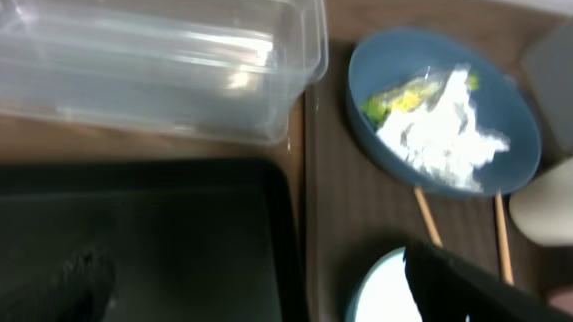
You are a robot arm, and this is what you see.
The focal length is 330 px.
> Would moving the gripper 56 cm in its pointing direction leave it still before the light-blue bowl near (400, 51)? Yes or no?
no
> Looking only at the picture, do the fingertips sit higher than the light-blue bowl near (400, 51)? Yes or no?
no
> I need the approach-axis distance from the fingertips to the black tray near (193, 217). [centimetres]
14.4 cm
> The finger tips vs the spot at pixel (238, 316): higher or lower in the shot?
higher
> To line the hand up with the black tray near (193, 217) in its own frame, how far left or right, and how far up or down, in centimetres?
left 5.3 cm; down 10.2 cm
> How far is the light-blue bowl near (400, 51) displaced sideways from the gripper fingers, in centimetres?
right 16.5 cm
